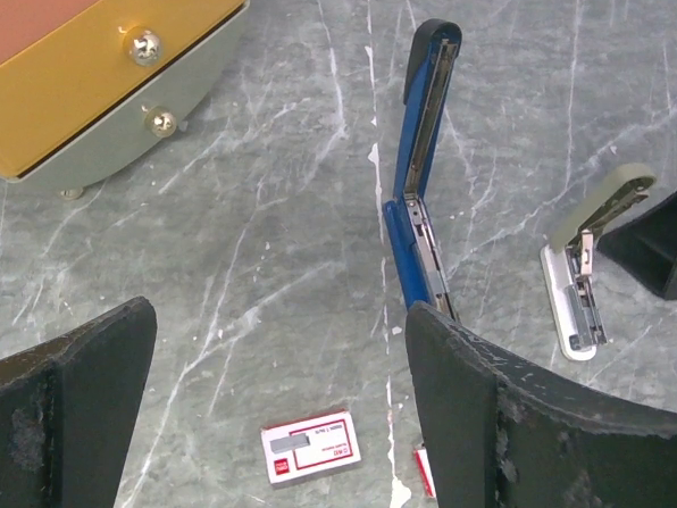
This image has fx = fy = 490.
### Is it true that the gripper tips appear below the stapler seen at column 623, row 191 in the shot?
yes

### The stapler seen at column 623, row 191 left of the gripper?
no

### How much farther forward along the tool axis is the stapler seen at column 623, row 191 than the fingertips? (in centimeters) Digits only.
18.8

